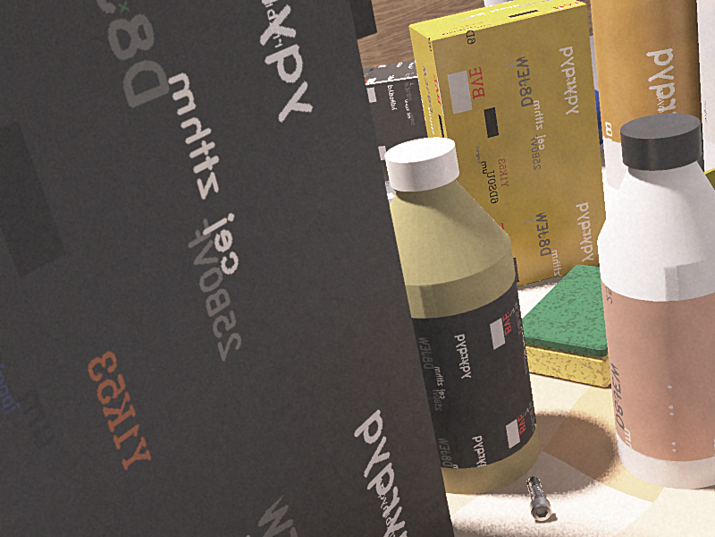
[request] Camera distance of the bolt @ x=538, y=500?
[reply] The depth is 397 mm.
[request] Which is the far one, the box @ x=520, y=124 or the bottle @ x=662, y=303?
[reply] The box.
[request] What's the depth to the surface at x=79, y=394?
[reply] 236 mm.
